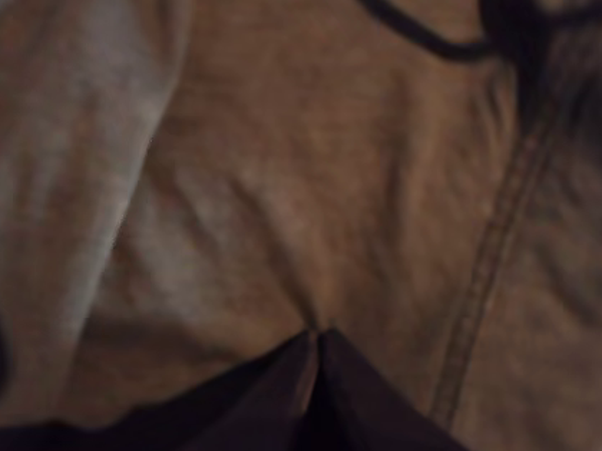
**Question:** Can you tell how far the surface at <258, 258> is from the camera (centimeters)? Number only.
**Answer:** 12.7

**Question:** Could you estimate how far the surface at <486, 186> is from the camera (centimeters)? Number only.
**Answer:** 14.1

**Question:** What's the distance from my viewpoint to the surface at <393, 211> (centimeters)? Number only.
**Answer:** 13.5

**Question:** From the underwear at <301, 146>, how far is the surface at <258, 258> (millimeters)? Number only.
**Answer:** 25

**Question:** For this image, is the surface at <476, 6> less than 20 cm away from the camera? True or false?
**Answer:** true

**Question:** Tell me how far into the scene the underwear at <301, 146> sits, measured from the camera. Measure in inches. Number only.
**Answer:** 5.2

